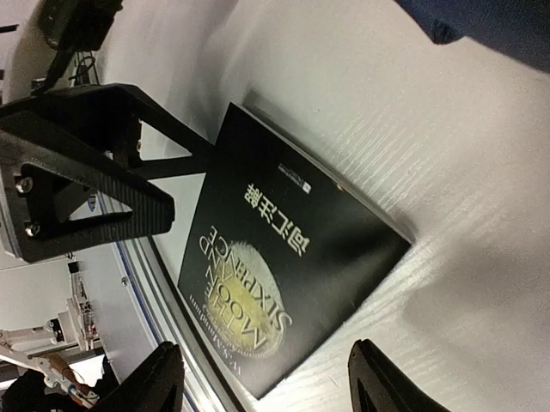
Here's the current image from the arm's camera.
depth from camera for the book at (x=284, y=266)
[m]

0.135 m.

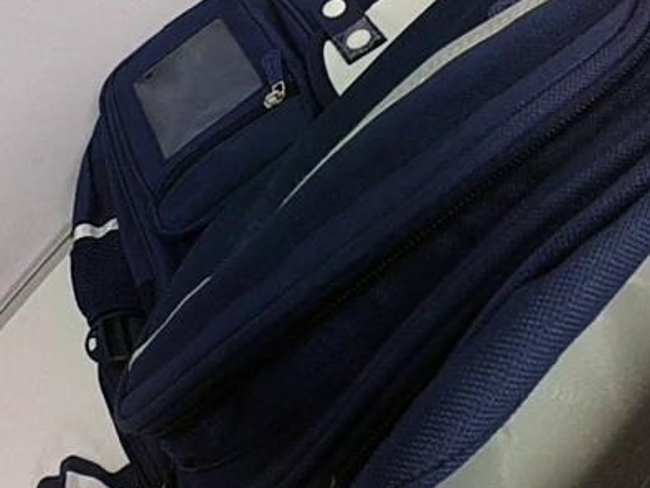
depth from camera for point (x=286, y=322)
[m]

0.134 m.

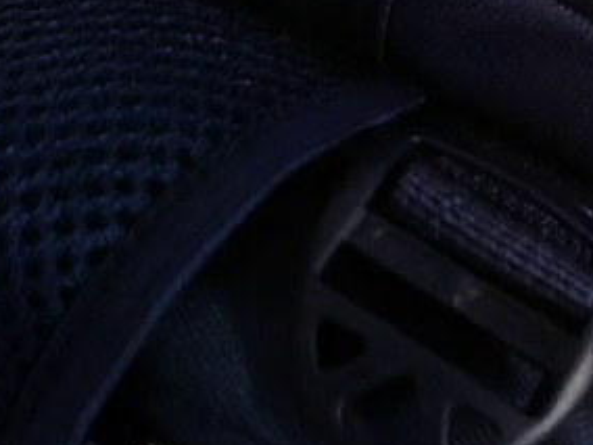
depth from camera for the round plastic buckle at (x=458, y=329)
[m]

0.073 m.

